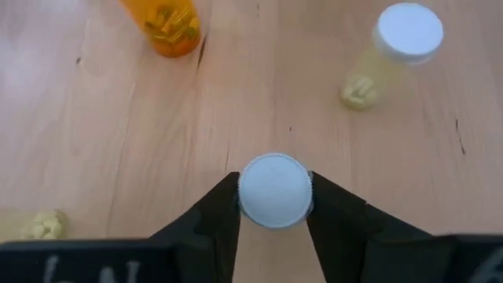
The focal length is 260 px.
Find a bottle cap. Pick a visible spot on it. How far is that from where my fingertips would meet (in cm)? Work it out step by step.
Where the fingertips would meet: at (276, 184), depth ≈ 10.9 cm
Bottle cap: at (274, 190), depth ≈ 8.8 cm
Forward = object depth - fingertip depth = 8.8 - 10.9 = -2.1 cm
Right of the fingertips ≈ -0.3 cm
Down from the fingertips ≈ -0.2 cm
Straight-line distance = √(forward² + right² + down²) = √((-2.1)² + (-0.3)² + (-0.2)²) = 2.1 cm
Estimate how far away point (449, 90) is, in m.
0.16
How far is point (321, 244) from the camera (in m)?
0.09
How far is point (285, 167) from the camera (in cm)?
9.0
